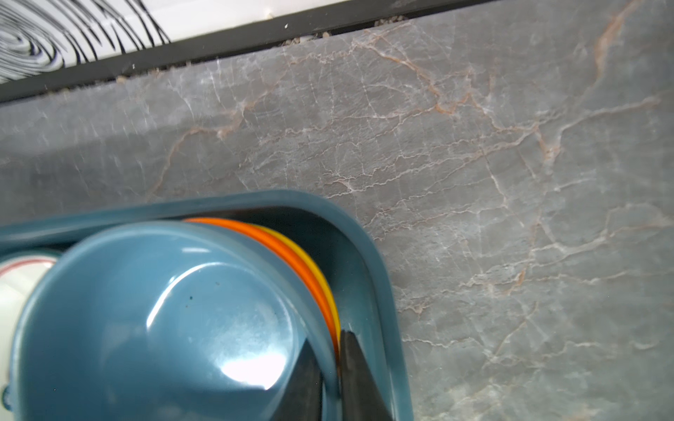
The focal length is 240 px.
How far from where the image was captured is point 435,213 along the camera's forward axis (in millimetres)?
168

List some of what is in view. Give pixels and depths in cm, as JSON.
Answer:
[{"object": "blue bowl", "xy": [146, 309], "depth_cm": 10.7}]

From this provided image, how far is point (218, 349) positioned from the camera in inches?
4.52

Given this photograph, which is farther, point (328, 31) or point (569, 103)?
point (328, 31)

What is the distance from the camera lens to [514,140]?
0.534 ft

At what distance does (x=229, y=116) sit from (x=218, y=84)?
30 millimetres

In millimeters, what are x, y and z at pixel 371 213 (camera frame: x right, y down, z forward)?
(31, 3, 175)

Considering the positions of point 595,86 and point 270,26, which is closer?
point 595,86

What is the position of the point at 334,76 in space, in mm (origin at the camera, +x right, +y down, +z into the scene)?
(4, -98, 186)

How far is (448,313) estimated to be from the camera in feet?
0.53

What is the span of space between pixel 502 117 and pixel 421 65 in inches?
2.65

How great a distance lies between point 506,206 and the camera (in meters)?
0.16

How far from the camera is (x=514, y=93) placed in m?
0.17

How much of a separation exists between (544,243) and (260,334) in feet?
0.60

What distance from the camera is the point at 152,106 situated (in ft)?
0.69

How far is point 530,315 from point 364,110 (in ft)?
0.57

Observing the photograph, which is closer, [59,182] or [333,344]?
[333,344]

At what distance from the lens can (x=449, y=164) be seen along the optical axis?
0.17 metres
